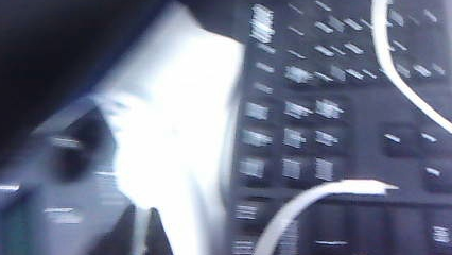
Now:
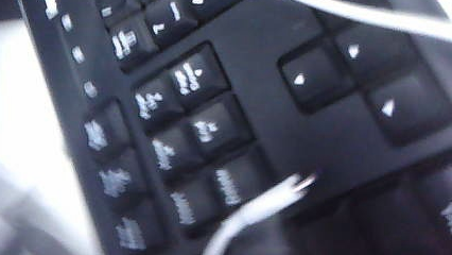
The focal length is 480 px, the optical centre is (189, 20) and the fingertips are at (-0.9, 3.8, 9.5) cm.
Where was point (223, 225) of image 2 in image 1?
[316, 187]
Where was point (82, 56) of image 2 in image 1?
[269, 69]
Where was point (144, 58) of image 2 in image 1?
[306, 88]
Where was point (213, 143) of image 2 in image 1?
[330, 147]
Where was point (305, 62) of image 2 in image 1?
[400, 131]
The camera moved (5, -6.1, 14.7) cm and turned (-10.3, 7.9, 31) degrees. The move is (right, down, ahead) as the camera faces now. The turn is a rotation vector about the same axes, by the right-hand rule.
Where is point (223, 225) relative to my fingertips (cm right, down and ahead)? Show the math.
Same point in image 1: (316, 187)
Lens distortion: small
Corrected for the turn = (316, 187) rotated by (10.3, -7.9, -31) degrees = (288, 30)
Shift in y = 30 - 225 = -195 px
Pixels from centre = 30 - 20 = 10 px
Depth = (focal length * move down - pixels from centre * move ahead) / shift = (480 * (-6.1) - 10 * 14.7) / (-195) = (-2928 - 147) / (-195) = -3075 / (-195) = 15.8 cm
Right of the camera = (x - centre x) * depth / focal length = (223 - 189) * 15.8 / 480 = 1.1 cm
Down from the camera = (y - centre y) * depth / focal length = (225 - 20) * 15.8 / 480 = 6.7 cm
From the fingertips = (right, down, depth) - fingertips = (1.1, 6.7, 15.8) - (-0.9, 3.8, 9.5) = (2.0, 2.9, 6.3) cm
Would the fingertips close on that exact spot? no
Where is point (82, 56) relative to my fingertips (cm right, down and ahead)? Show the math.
Same point in image 1: (269, 69)
Lens distortion: small
Corrected for the turn = (269, 69) rotated by (10.3, -7.9, -31) degrees = (196, -44)
Shift in x = 196 - 82 = 114 px
Pixels from centre = 196 - 189 = 7 px
Depth = (focal length * move right - pixels from centre * move ahead) / shift = (480 * 5 - 7 * 14.7) / 114 = (2400 - 102.9) / 114 = 2297.1 / 114 = 20.1 cm
Right of the camera = (x - centre x) * depth / focal length = (82 - 189) * 20.1 / 480 = -4.5 cm
Down from the camera = (y - centre y) * depth / focal length = (56 - 20) * 20.1 / 480 = 1.5 cm
From the fingertips = (right, down, depth) - fingertips = (-4.5, 1.5, 20.1) - (-0.9, 3.8, 9.5) = (-3.6, -2.3, 10.6) cm
Would the fingertips close on that exact spot? no
